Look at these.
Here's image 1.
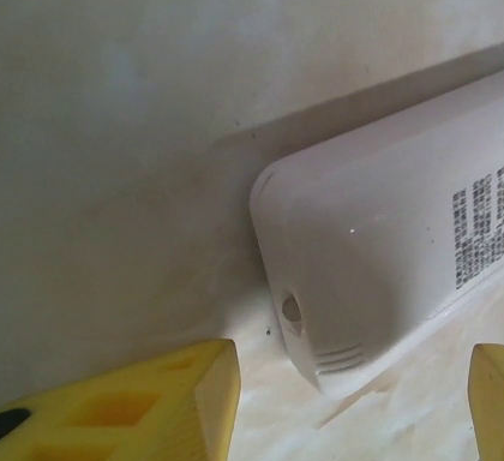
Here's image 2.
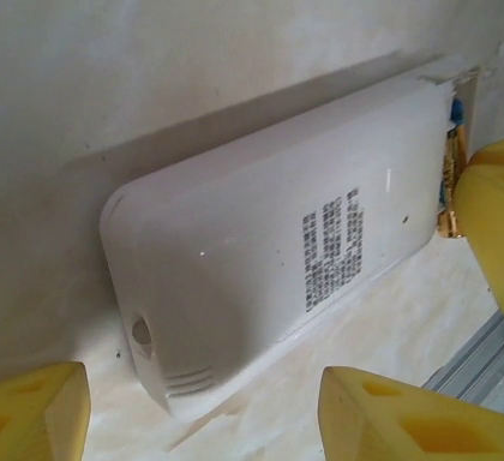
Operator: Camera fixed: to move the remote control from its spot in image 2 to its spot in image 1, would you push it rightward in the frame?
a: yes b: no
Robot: a
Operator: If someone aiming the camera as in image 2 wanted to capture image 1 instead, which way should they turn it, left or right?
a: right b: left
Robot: b
